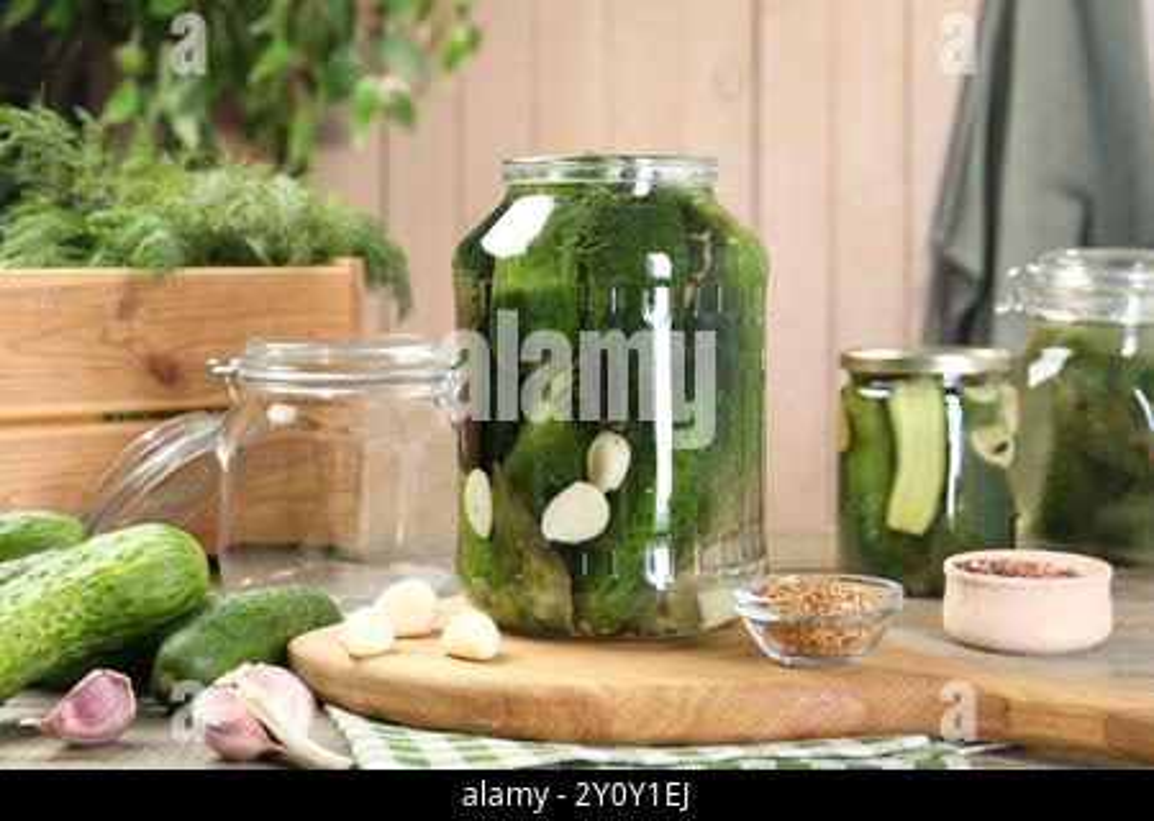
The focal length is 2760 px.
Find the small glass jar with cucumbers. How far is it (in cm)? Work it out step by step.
Position in the image: (924, 460)
Endpoints: (906, 591), (939, 347)
Size in pixels = √((939 − 906)² + (591 − 347)²) = 246 px
True size ≈ 14.0 cm
Depth = focal length × true size / size in pixels = 2760 × 14.0 / 246 = 157.1 cm
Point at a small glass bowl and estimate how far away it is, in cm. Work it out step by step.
Position in the image: (819, 617)
Endpoints: (744, 619), (901, 609)
Size in pixels = √((901 − 744)² + (619 − 609)²) = 157 px
True size ≈ 7.7 cm
Depth = focal length × true size / size in pixels = 2760 × 7.7 / 157 = 135.4 cm
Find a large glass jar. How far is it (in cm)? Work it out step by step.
Position in the image: (614, 398)
Endpoints: (609, 634), (614, 157)
Size in pixels = √((614 − 609)² + (634 − 157)²) = 477 px
True size ≈ 24.2 cm
Depth = focal length × true size / size in pixels = 2760 × 24.2 / 477 = 140.0 cm
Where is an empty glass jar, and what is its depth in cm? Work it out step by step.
Position in the image: (309, 468)
Endpoints: (96, 488), (455, 455)
Size in pixels = √((455 − 96)² + (488 − 455)²) = 361 px
True size ≈ 20.7 cm
Depth = focal length × true size / size in pixels = 2760 × 20.7 / 361 = 158.3 cm
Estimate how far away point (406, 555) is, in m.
1.590
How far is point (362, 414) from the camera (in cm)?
157.4
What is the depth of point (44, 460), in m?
1.643
